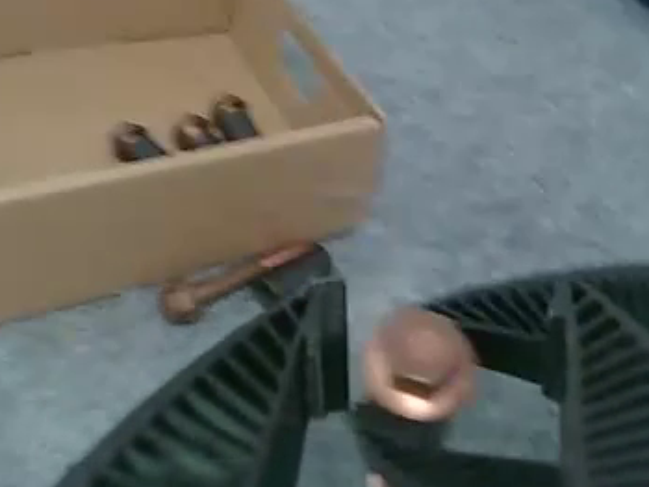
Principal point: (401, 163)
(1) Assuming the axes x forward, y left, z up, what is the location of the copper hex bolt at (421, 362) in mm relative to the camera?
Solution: (153, -4, -36)
